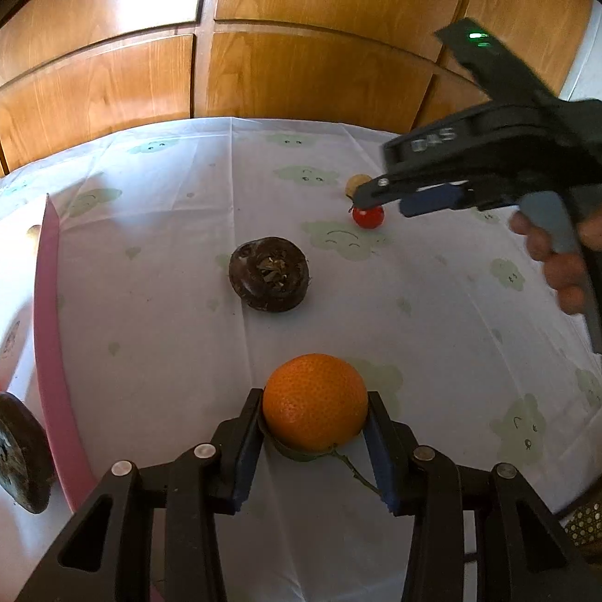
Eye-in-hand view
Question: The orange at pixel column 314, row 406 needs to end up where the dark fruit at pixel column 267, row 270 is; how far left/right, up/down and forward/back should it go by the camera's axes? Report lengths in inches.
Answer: 0.9 in left, then 2.1 in up, then 1.9 in forward

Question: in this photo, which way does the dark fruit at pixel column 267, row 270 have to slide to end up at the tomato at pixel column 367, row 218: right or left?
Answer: right

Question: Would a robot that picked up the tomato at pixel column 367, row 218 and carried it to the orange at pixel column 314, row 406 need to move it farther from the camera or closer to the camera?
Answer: closer

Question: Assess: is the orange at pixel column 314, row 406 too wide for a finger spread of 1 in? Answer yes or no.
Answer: yes

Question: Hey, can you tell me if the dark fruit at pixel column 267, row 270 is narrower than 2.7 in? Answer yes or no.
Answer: yes

